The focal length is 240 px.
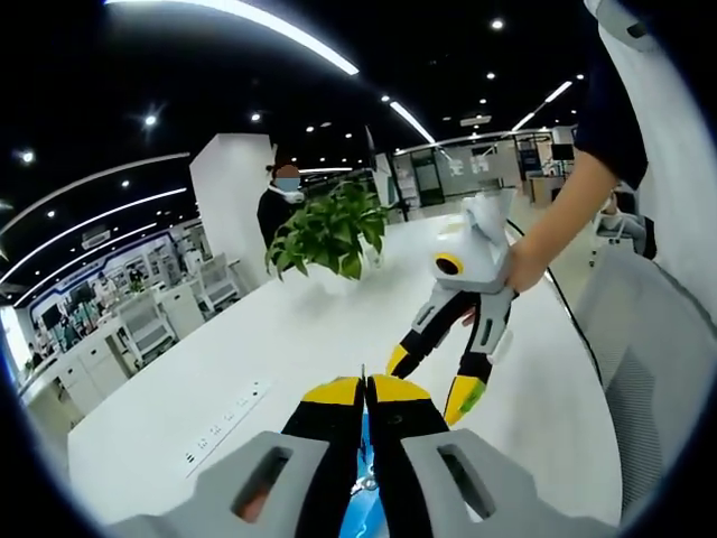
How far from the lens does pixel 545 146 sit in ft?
13.372

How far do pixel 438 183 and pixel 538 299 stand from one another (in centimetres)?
550.6

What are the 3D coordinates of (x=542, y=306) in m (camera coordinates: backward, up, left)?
(-0.389, -0.078, -0.379)

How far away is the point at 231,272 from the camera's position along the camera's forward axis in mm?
2565

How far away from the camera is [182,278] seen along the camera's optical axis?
2475mm

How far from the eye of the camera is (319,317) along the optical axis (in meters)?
0.648

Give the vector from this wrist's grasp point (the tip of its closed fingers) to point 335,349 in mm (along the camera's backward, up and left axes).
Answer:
(-367, -111, 62)

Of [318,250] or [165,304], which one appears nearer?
[318,250]

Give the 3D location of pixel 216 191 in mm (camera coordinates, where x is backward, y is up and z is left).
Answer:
(-2739, 1105, 2059)

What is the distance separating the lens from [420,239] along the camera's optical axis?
118.1cm

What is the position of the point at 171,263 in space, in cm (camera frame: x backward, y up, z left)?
(-240.1, 7.5, 255.4)

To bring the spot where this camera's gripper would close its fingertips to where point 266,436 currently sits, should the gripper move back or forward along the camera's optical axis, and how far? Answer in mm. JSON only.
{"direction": "back", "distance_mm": 63}

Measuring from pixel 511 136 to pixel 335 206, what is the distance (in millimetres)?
6197

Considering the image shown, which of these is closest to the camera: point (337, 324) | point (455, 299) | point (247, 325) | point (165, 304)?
point (455, 299)

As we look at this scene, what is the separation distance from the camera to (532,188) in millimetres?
4400

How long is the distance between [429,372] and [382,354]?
10.7 centimetres

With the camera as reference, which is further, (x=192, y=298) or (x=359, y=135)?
(x=359, y=135)

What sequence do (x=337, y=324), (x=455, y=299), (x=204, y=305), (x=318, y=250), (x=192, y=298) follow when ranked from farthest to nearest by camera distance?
(x=204, y=305), (x=192, y=298), (x=318, y=250), (x=337, y=324), (x=455, y=299)

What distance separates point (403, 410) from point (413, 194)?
5.799 meters

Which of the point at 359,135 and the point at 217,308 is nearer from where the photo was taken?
the point at 217,308

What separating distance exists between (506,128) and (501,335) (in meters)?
6.633

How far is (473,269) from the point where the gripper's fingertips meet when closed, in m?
0.129

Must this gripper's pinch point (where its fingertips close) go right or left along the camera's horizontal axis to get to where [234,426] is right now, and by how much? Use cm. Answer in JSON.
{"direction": "left", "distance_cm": 22.7}

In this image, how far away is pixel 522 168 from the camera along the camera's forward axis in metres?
4.541

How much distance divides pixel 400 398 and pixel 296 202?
1558 millimetres

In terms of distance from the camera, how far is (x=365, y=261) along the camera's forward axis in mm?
1028

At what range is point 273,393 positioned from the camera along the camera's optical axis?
377 mm
